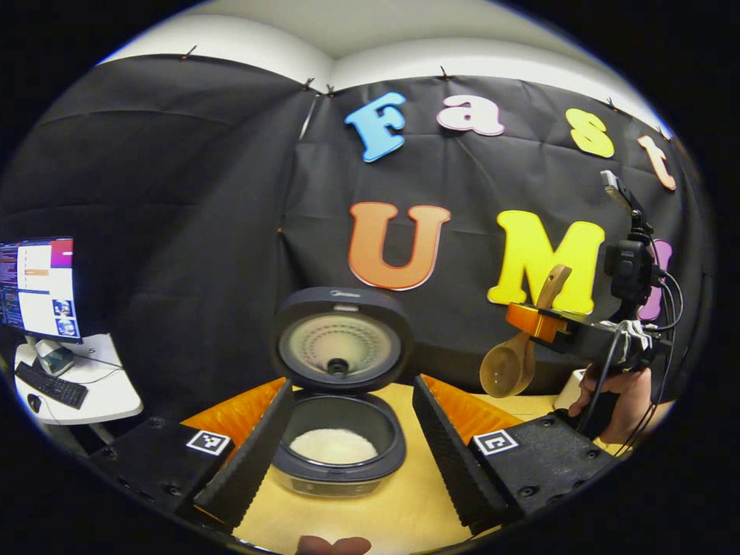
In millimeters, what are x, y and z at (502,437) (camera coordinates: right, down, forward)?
(50, 67, 62)

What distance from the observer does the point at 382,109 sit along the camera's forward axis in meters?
0.751

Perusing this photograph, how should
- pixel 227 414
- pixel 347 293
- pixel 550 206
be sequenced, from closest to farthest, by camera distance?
pixel 227 414, pixel 347 293, pixel 550 206

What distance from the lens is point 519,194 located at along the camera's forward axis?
1.824 feet

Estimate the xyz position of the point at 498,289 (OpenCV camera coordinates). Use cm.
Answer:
(34.9, 3.5, 60.0)

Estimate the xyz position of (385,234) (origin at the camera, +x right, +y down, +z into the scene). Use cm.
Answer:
(5.0, -15.2, 75.6)

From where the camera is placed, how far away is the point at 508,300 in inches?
23.04

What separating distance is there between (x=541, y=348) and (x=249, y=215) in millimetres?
1060

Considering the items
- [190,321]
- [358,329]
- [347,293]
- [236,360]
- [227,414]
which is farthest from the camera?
[236,360]

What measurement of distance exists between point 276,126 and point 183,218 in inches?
22.45

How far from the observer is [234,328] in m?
0.768

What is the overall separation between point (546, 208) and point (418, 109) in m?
0.596

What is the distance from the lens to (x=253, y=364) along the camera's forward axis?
0.820 metres

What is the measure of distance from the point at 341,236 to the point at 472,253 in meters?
0.426

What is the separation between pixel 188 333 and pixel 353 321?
685 millimetres

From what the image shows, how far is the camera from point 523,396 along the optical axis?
1.921ft

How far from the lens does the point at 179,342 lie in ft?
2.044

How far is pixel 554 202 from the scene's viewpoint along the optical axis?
0.504 m

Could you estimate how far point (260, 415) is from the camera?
0.092 m

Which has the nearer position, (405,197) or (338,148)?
(405,197)

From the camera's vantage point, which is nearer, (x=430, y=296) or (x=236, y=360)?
(x=430, y=296)

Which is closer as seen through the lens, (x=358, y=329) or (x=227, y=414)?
(x=227, y=414)

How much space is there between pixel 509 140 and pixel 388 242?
556 millimetres
